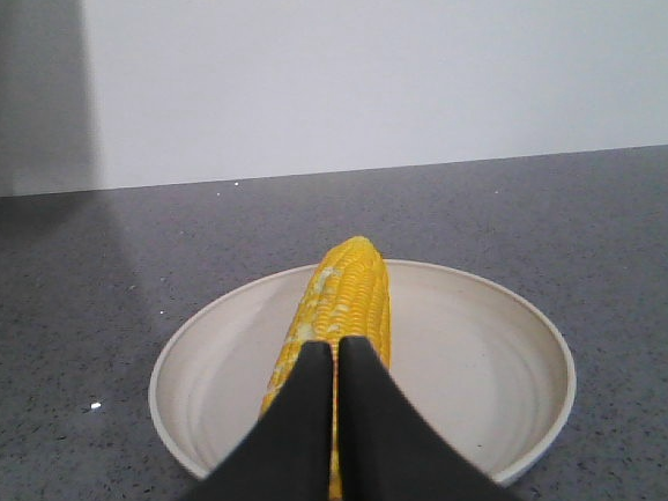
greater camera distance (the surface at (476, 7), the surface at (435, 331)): the surface at (476, 7)
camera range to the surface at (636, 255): 0.413 metres
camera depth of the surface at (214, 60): 0.619 metres
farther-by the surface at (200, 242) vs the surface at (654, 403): 0.219 metres
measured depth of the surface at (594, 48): 0.619 metres
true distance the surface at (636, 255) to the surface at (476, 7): 0.327 metres
